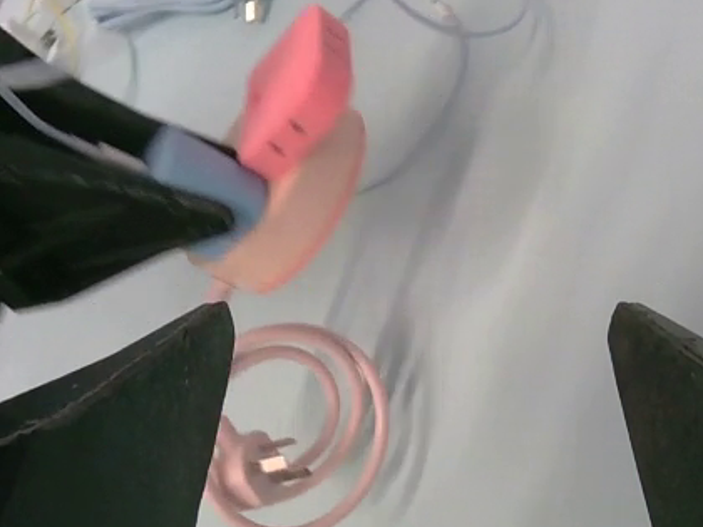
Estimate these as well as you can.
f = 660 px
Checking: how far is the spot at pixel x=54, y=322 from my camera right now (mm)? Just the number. 654
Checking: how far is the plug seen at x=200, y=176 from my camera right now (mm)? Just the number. 272
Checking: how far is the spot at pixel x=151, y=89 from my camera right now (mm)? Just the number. 674
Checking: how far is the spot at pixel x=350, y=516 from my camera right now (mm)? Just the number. 406
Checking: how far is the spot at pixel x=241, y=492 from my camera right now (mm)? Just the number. 347
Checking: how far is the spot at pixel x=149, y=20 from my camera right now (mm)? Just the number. 716
